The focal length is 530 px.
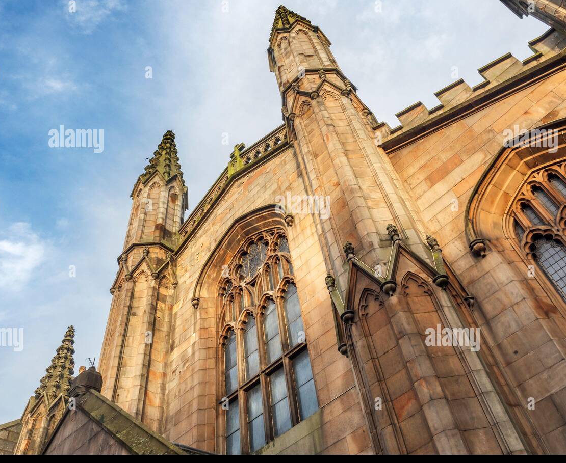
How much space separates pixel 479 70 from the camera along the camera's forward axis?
11040 mm

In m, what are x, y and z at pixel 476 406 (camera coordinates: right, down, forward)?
(1.96, 1.78, 5.35)

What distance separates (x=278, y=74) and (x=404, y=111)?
163 inches

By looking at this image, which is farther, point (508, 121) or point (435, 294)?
point (508, 121)

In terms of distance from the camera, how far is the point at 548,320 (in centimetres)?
674

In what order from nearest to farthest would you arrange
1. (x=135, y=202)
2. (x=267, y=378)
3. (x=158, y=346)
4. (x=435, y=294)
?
(x=435, y=294), (x=267, y=378), (x=158, y=346), (x=135, y=202)

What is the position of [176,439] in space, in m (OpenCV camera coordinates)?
(-2.10, 4.10, 10.62)

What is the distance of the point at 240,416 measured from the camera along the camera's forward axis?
10.1 m

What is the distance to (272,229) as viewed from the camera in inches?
510

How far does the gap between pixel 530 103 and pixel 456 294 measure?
4.59 metres

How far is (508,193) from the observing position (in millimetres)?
8734

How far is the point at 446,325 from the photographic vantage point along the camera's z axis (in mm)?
6107

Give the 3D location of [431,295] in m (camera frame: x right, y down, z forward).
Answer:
(1.81, 0.78, 6.45)

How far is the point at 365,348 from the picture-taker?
6376mm

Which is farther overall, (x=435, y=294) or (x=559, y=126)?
(x=559, y=126)

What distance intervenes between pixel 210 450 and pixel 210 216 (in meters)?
7.19

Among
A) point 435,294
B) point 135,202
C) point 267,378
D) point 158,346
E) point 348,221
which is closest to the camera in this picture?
point 435,294

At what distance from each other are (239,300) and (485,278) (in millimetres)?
6538

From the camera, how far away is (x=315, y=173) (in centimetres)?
981

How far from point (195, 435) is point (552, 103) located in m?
8.91

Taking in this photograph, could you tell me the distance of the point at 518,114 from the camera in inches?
372

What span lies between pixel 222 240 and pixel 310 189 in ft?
14.8

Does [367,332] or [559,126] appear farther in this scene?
[559,126]
